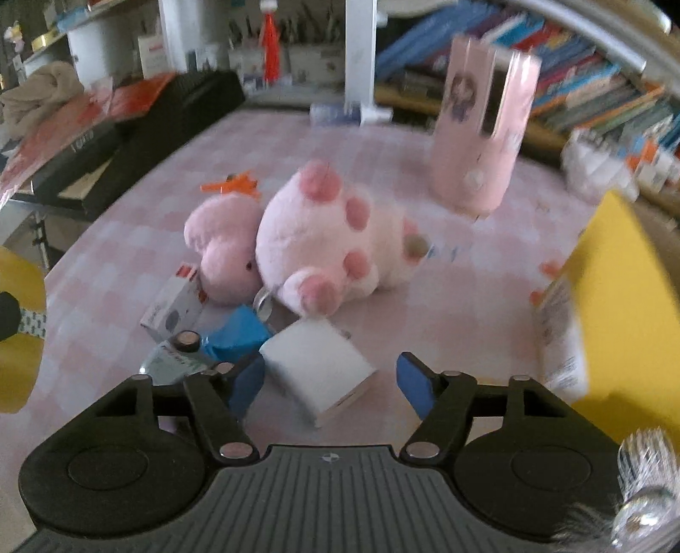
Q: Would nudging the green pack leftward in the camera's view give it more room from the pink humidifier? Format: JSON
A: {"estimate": "yes"}
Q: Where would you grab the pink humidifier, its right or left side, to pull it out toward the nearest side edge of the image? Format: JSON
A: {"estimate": "right"}
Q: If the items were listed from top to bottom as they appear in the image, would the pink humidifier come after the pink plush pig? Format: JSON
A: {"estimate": "no"}
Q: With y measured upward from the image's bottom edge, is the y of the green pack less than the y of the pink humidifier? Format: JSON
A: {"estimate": "yes"}
